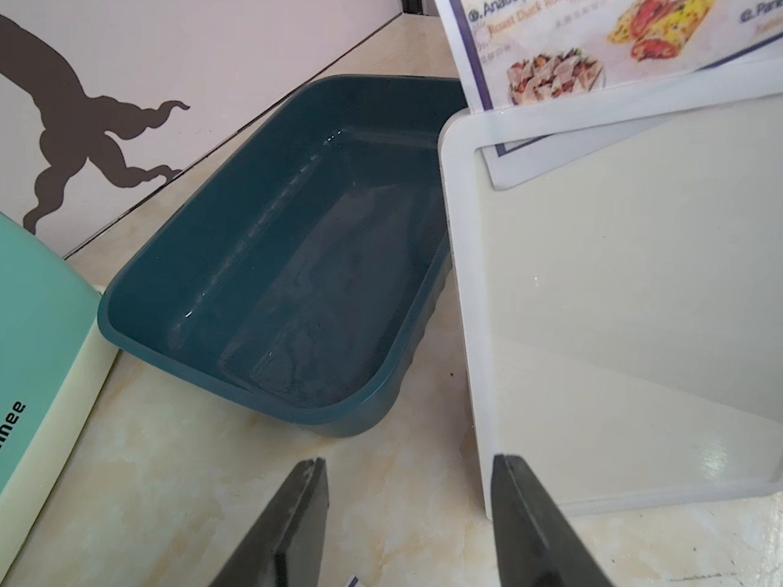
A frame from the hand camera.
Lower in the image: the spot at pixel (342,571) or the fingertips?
The spot at pixel (342,571).

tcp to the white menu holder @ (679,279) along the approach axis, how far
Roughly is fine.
Approx. 6 centimetres.

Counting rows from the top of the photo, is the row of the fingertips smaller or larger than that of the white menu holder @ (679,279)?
Larger.

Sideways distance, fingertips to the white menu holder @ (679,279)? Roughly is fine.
10 centimetres right.

